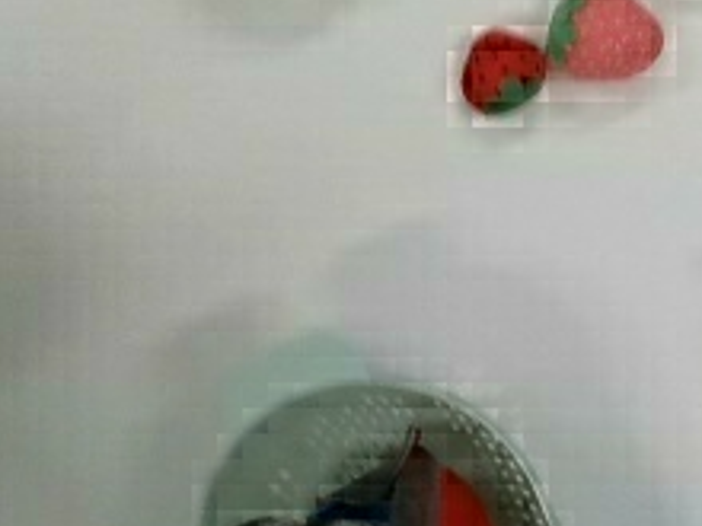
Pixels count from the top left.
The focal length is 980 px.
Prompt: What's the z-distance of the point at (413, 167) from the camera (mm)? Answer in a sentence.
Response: From the lens, the point at (413, 167) is about 481 mm away.

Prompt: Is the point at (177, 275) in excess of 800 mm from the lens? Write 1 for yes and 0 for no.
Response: 0

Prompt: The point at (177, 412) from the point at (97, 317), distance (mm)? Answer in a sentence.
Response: distance from the point at (177, 412) to the point at (97, 317) is roughly 59 mm

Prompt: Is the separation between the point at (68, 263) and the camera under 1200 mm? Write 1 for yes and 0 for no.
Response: 1

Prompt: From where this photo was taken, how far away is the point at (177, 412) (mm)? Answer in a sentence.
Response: From the viewpoint of this photo, the point at (177, 412) is 489 mm away.

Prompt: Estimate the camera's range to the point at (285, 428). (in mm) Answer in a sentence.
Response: The point at (285, 428) has a depth from the camera of 475 mm.

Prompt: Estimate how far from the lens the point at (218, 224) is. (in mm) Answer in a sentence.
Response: The camera sees the point at (218, 224) at a depth of 487 mm.

